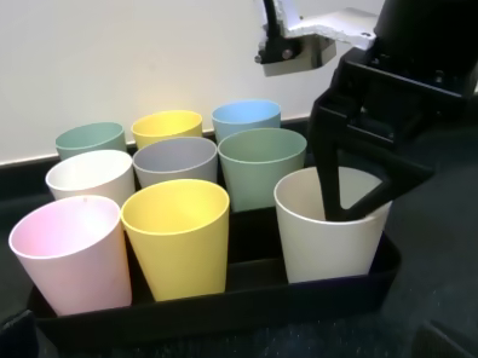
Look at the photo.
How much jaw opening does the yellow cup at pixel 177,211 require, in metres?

roughly 0.07 metres

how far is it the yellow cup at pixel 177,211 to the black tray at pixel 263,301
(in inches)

roughly 4 inches

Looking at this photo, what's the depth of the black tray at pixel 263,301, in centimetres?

roughly 28 centimetres

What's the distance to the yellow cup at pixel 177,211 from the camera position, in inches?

roughly 12 inches

